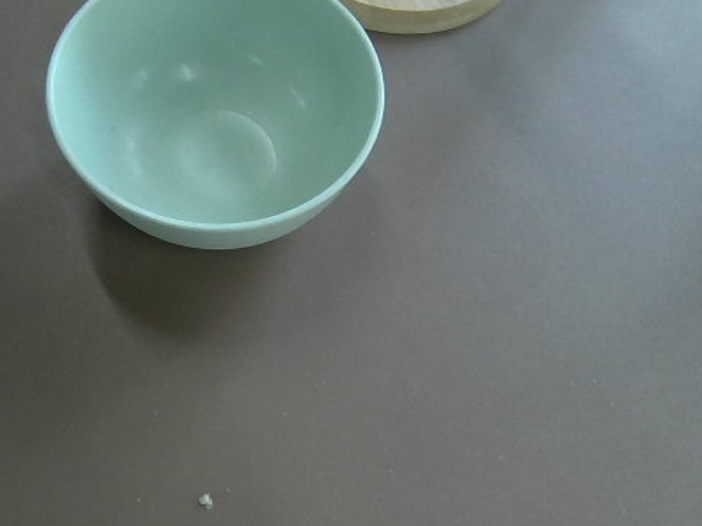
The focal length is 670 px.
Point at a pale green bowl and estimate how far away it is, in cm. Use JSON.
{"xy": [216, 92], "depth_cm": 31.4}
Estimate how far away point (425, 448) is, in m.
0.28
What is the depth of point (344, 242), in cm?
30.8
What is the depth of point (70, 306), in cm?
29.1
